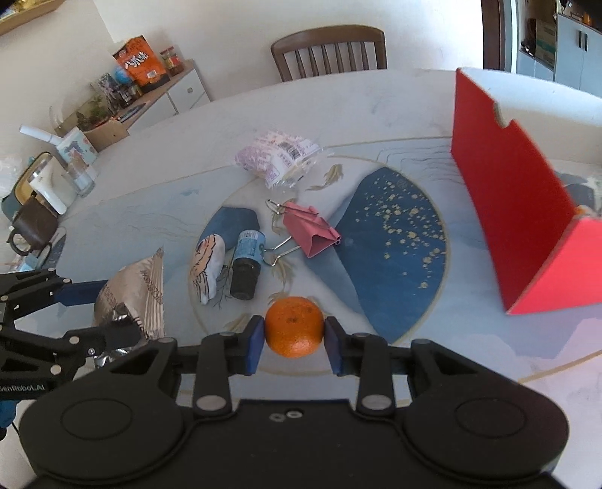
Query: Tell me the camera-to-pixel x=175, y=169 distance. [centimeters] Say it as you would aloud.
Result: thirty-nine centimetres
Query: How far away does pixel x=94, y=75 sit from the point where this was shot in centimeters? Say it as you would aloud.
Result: seventy-four centimetres
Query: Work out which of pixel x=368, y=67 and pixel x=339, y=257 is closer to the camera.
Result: pixel x=339, y=257
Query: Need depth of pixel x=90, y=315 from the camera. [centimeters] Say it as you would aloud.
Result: twenty-five centimetres
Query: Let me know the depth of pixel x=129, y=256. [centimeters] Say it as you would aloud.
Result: thirty centimetres
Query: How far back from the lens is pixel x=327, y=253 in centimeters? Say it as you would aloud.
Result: twenty-three centimetres
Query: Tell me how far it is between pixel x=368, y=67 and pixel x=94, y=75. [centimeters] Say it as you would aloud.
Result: one hundred eleven centimetres
